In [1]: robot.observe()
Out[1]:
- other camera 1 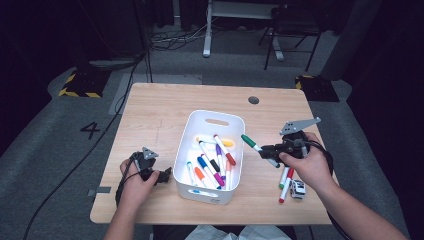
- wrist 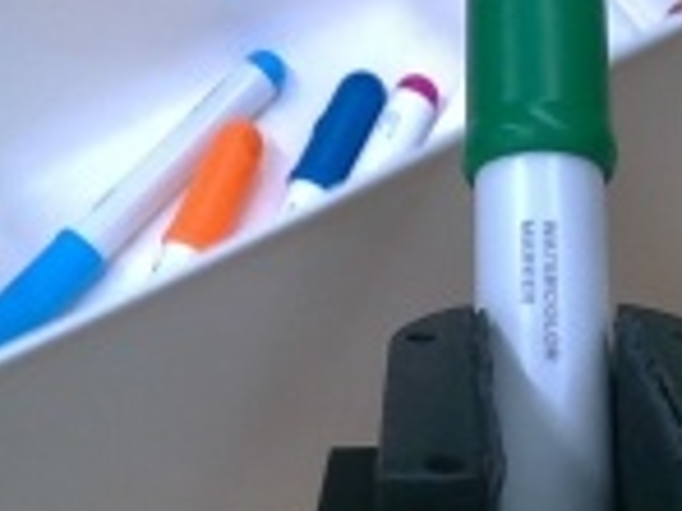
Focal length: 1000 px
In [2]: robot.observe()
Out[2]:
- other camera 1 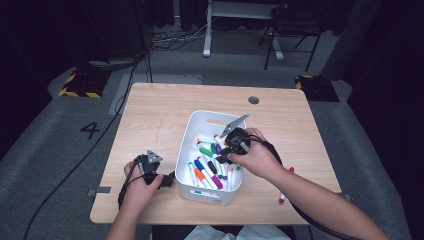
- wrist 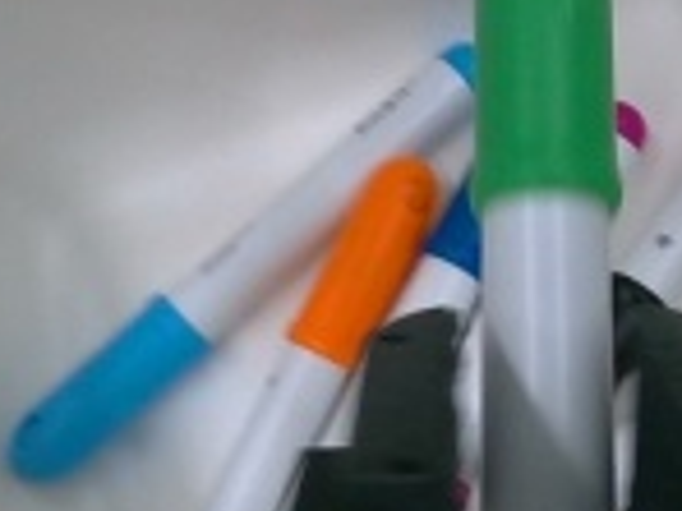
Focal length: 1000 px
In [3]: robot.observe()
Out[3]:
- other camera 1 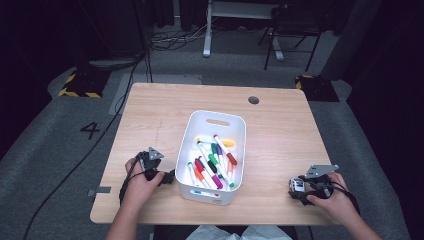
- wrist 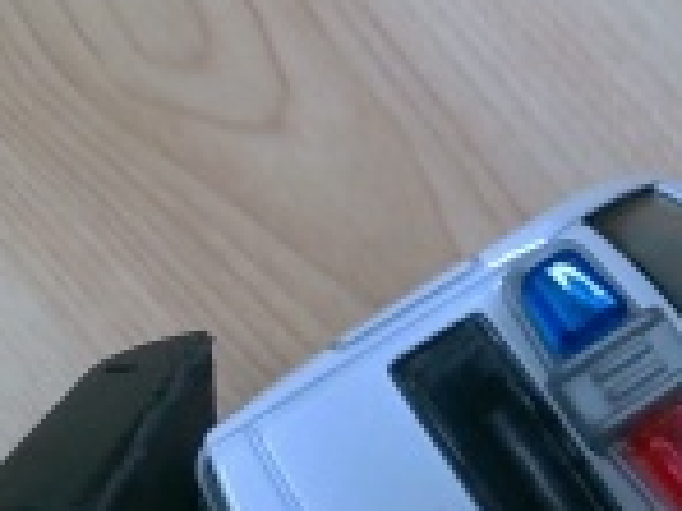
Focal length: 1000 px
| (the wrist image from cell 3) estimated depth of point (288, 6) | 13.4 centimetres |
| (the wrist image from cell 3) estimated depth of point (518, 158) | 12.3 centimetres |
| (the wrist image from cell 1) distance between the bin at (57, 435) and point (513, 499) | 9.5 centimetres |
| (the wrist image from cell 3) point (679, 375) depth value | 7.6 centimetres |
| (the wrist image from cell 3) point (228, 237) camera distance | 12.3 centimetres |
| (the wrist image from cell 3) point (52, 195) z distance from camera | 12.8 centimetres |
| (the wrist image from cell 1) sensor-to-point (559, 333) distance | 10.2 centimetres |
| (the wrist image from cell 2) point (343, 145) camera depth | 22.9 centimetres |
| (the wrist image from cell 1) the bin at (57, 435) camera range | 16.6 centimetres |
